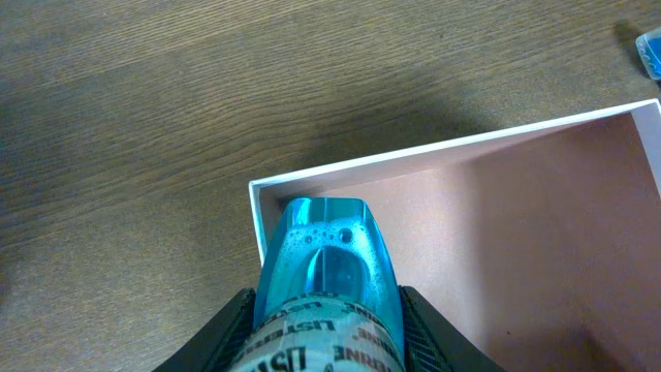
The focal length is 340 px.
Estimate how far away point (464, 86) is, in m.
0.252
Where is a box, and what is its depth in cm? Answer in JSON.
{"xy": [514, 208], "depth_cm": 23.9}
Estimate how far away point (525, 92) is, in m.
0.252
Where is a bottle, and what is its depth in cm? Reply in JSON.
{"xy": [328, 329], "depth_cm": 6.6}
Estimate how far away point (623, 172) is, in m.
0.172
